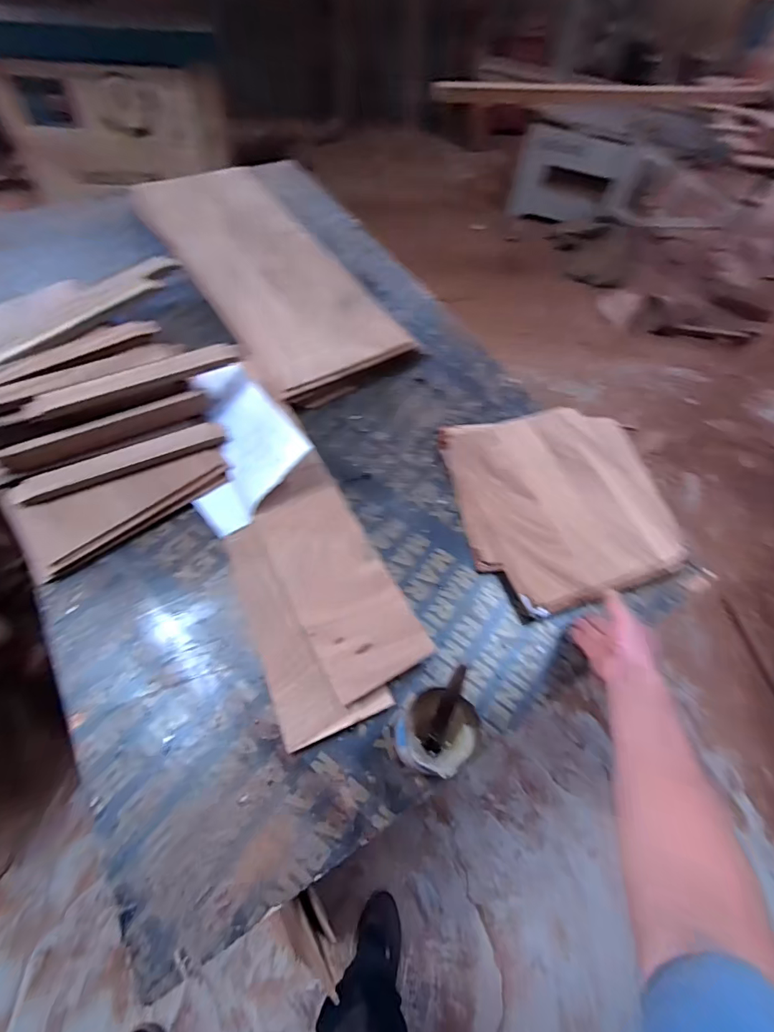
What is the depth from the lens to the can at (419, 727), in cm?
51.0
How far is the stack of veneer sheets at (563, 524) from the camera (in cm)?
73.1
